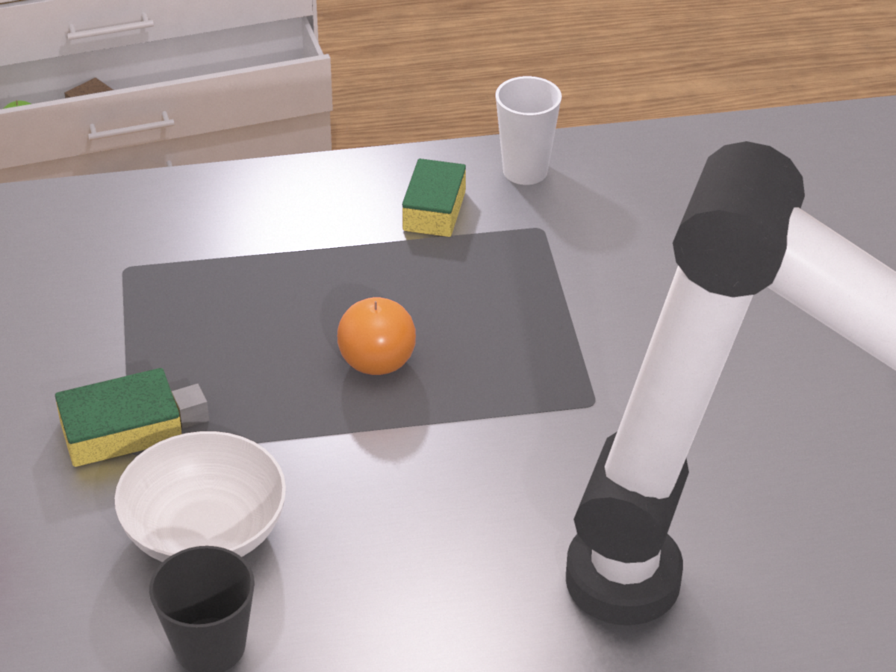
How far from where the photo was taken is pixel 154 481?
175.9 centimetres

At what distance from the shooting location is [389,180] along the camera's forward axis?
7.013 feet

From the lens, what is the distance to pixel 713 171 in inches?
54.02

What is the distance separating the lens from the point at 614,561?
1.637 metres

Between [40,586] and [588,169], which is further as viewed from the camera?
[588,169]

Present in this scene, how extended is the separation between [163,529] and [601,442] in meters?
0.437

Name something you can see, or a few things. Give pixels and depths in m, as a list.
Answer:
- sponge (434, 197): 2.050 m

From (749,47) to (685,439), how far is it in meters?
2.125

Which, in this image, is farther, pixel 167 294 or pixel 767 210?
pixel 167 294

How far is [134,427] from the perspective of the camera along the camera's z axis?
70.55 inches

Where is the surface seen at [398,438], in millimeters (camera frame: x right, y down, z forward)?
(-49, 102, 1833)

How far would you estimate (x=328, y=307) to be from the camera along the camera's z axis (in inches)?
77.74

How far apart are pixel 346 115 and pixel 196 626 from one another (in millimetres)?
1909

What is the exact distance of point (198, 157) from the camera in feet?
10.347

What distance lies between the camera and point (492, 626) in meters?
1.661

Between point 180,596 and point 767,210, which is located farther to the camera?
point 180,596

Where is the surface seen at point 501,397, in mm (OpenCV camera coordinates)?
(54, 63, 1875)

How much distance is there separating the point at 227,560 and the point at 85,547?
0.181 meters
